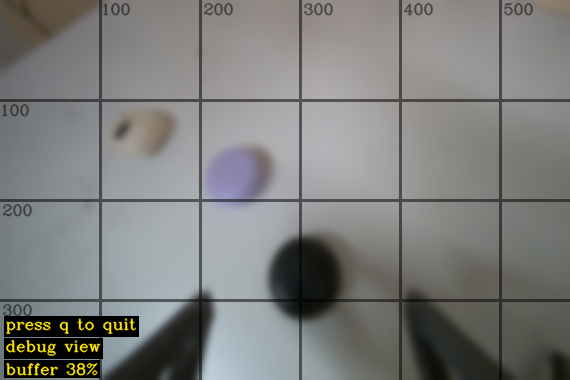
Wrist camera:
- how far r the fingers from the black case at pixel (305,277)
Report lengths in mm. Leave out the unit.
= 48
